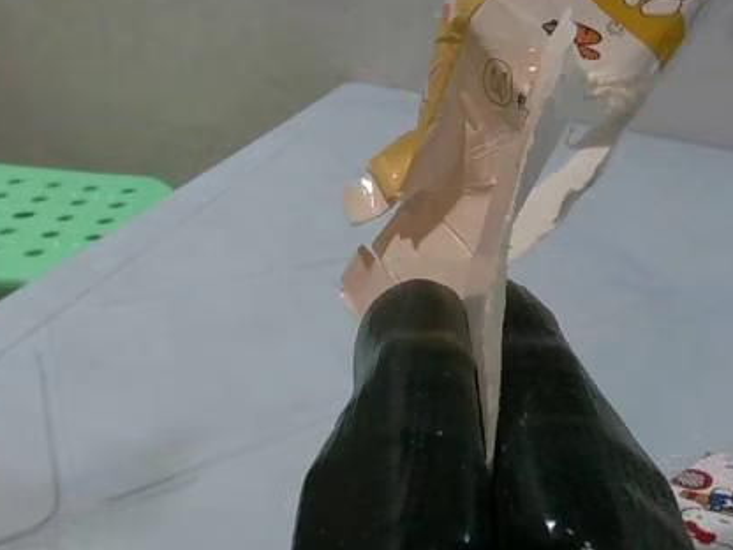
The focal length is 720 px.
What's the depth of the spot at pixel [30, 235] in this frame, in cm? It's 70.0 cm away.
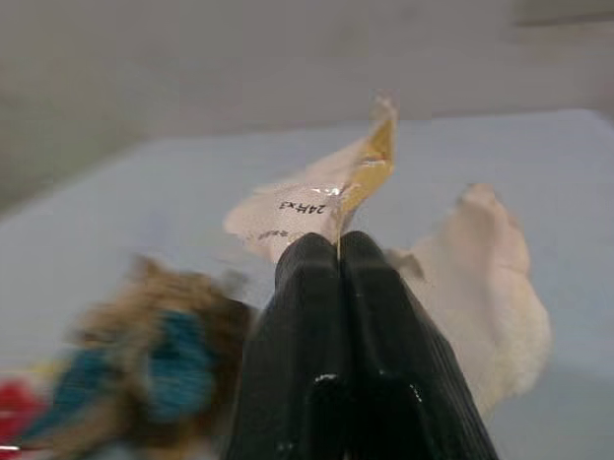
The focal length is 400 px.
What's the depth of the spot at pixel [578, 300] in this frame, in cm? It's 22.9 cm away.
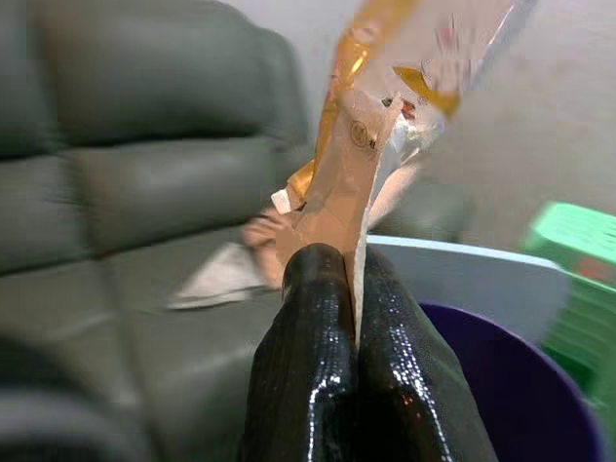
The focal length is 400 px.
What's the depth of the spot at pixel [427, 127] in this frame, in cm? It's 11.6 cm away.
